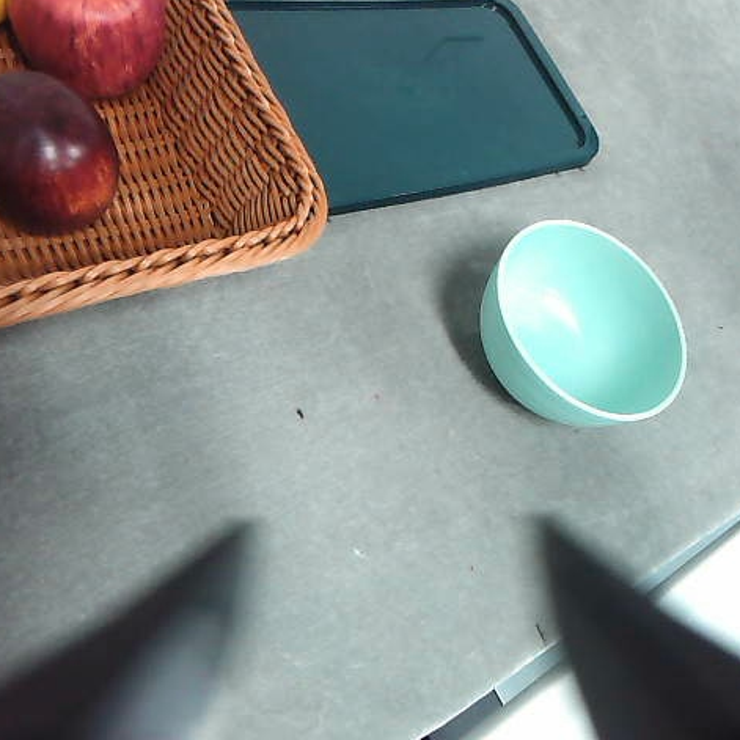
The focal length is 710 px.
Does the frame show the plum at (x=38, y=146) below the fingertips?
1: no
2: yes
1

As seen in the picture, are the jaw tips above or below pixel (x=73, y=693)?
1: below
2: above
2

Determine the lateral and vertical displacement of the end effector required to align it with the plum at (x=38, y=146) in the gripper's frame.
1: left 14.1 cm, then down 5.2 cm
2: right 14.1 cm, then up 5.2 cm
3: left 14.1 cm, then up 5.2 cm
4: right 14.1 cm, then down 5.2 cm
3

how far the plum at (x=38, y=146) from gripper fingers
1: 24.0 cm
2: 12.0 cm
1

